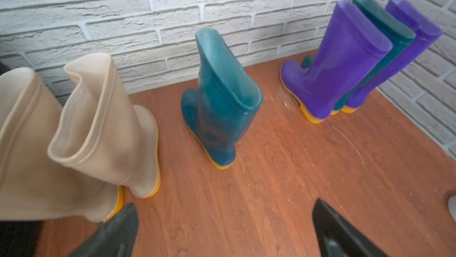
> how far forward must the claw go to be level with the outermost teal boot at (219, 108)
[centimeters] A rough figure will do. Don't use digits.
Seventeen centimetres.
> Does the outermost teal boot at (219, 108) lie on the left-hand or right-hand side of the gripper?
Left.
